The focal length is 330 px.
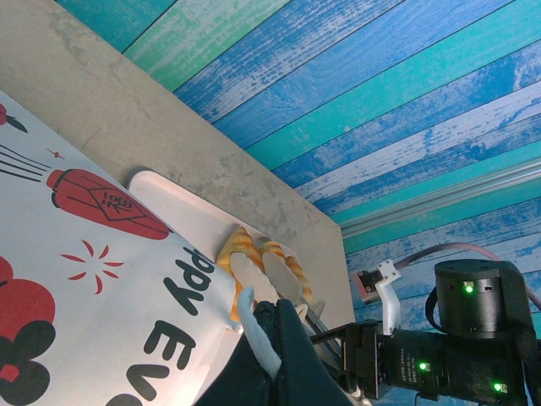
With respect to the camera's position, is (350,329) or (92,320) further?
(350,329)

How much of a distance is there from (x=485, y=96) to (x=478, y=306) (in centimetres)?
48.4

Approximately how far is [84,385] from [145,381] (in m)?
0.019

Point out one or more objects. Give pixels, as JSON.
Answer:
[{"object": "bag", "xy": [93, 279]}, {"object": "white cord handle", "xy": [254, 330]}]

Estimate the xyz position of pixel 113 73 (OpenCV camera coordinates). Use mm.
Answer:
(-212, -174, 439)

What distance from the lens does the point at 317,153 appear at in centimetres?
71.9

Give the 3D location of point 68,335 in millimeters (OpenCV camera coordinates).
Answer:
(-65, 42, 104)

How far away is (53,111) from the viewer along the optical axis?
35.0 centimetres

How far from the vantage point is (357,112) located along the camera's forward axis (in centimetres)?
62.4

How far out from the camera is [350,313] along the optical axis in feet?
2.662

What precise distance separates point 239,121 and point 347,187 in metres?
0.350

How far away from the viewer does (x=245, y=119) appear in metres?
0.618

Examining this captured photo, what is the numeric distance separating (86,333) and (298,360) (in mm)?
81

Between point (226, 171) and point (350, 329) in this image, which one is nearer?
point (350, 329)

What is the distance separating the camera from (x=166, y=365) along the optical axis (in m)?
0.117

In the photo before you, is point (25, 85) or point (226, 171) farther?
point (226, 171)

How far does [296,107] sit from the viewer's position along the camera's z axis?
604 mm

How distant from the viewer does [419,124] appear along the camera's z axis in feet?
2.173
